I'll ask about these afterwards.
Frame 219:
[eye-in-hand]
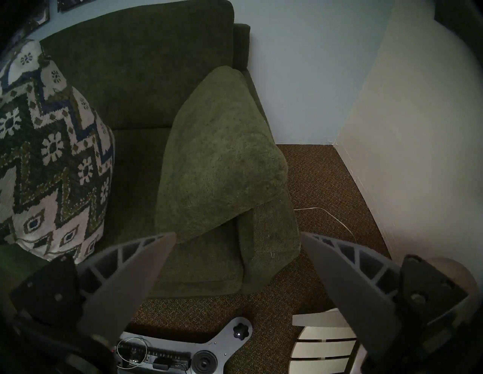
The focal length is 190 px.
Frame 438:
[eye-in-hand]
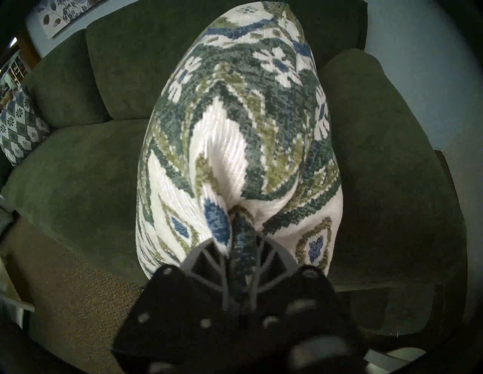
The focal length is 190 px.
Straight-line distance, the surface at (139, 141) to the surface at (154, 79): 9.0 inches.
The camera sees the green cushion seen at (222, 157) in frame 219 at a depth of 11.4 inches.
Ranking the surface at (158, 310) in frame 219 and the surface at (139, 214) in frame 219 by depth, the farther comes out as the surface at (158, 310) in frame 219.
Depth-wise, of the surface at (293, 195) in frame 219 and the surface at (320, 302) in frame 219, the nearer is the surface at (320, 302) in frame 219.
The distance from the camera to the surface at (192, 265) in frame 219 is 15.8 inches.
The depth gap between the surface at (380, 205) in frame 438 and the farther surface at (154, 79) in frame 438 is 16.9 inches.
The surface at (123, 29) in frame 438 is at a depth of 20.4 inches.
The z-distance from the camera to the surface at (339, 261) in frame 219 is 3.0 inches.
